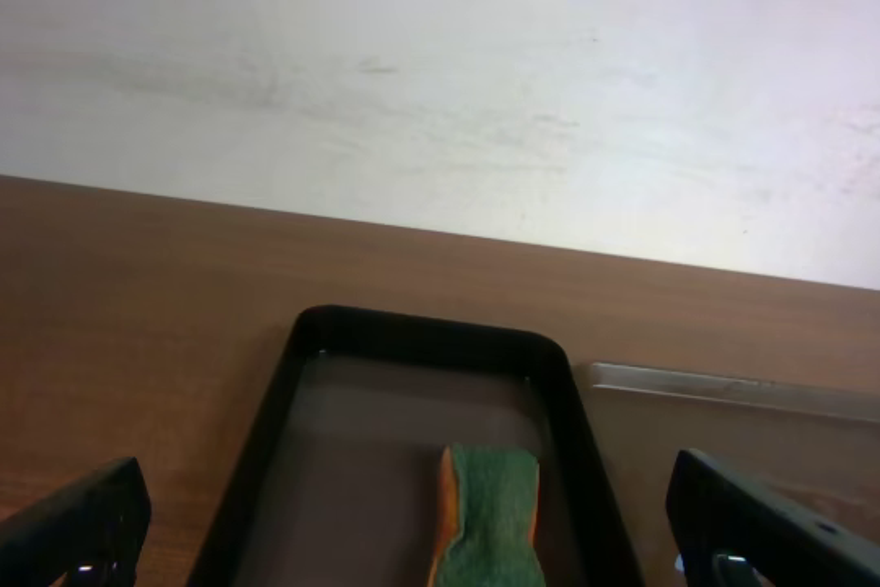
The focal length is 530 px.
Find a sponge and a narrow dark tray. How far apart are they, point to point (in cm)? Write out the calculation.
Sponge: pixel (484, 556), depth: about 24.0 cm
Narrow dark tray: pixel (395, 385), depth: about 37.1 cm
Gap in the image plane: about 7.2 cm
Depth gap = 37.1 - 24.0 = 13.1 cm
Total distance = sqrt(gap in the image plane^2 + depth gap^2) = sqrt(7.2^2 + 13.1^2) = 14.9 cm
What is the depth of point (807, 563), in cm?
6.4
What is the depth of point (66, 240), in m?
0.488
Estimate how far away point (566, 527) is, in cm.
29.0
